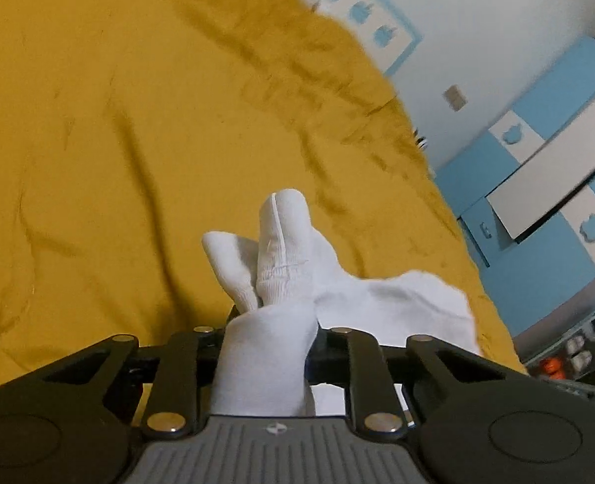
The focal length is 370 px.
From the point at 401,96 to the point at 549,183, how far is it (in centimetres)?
92.5

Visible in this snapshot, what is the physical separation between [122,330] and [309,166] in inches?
16.12

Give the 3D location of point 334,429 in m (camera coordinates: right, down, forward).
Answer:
(0.007, 0.035, 0.063)

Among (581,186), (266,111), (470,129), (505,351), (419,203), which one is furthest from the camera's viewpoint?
(470,129)

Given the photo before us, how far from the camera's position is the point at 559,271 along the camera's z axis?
4.495 feet

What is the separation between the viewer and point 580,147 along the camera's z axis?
1416mm

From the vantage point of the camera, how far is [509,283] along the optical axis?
1.57 metres

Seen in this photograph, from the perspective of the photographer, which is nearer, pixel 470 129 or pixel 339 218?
pixel 339 218

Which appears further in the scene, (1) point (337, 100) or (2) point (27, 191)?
(1) point (337, 100)

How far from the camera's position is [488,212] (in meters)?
1.81

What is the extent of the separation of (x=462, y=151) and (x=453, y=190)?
0.27 m

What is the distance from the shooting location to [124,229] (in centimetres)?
22.3

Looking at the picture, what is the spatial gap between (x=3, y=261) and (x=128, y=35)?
1.283 ft

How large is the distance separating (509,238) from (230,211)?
1.75 metres

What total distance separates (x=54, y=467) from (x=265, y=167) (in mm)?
408

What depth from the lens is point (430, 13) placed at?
1511 millimetres

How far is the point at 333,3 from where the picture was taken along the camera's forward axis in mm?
1423

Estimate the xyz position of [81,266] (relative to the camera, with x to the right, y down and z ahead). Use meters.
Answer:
(-0.122, 0.015, 0.183)

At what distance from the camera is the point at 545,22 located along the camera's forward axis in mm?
1482

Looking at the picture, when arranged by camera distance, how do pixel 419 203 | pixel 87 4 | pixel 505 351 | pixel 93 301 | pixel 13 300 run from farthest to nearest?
1. pixel 419 203
2. pixel 505 351
3. pixel 87 4
4. pixel 93 301
5. pixel 13 300

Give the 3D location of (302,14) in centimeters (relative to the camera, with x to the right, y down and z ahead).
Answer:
(2.9, -77.8, 109.1)

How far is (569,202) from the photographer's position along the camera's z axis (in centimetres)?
141.1
